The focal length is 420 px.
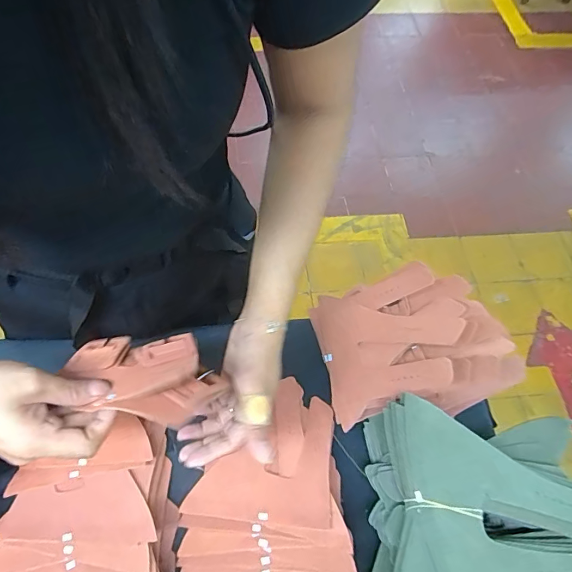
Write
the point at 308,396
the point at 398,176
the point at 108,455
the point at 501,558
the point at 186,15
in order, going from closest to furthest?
1. the point at 186,15
2. the point at 501,558
3. the point at 108,455
4. the point at 308,396
5. the point at 398,176

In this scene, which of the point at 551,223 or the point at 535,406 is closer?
the point at 535,406

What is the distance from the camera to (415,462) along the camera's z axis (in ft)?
1.28

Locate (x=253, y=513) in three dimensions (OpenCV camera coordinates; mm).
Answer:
(-35, 230, 418)

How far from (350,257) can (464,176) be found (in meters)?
0.64

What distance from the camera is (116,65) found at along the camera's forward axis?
0.18m

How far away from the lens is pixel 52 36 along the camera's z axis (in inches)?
6.65

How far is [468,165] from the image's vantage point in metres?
1.80

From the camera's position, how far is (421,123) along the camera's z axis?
1880 millimetres

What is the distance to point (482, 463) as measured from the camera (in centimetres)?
39.1

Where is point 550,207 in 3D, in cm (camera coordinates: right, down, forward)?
(100.0, -30.0, 171.7)

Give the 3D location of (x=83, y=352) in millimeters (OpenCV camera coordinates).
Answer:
(-187, 60, 363)

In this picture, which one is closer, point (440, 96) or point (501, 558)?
point (501, 558)

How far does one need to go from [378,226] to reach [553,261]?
2.069ft

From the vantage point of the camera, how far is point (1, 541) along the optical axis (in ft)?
1.22

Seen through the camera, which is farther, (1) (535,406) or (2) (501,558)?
(1) (535,406)

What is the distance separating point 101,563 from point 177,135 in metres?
0.39

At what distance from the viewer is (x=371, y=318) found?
0.51 meters

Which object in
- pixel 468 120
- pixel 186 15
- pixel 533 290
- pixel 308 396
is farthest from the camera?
pixel 468 120

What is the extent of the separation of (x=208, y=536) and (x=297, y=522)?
92 mm

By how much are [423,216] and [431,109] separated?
23.70 inches

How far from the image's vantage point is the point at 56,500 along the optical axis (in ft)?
1.32

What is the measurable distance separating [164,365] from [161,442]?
0.553ft
